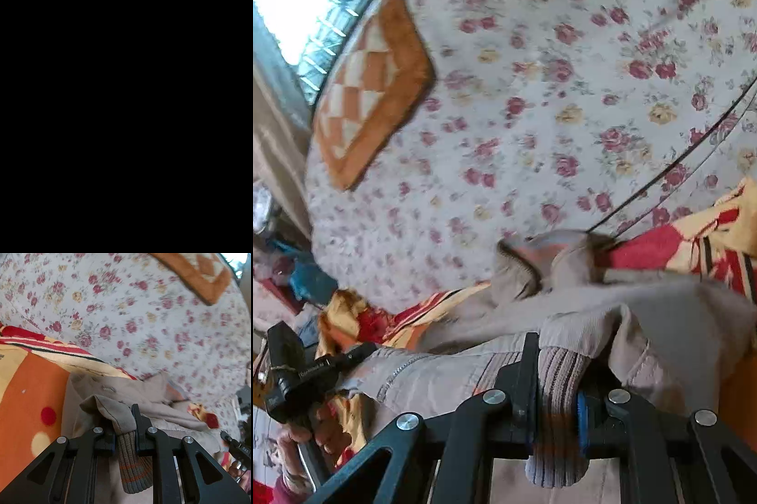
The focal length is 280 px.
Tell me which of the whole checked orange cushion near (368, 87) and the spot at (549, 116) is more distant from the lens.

the whole checked orange cushion near (368, 87)

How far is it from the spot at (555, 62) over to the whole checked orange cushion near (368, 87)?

approximately 0.314 metres

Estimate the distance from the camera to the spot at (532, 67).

approximately 0.285 metres

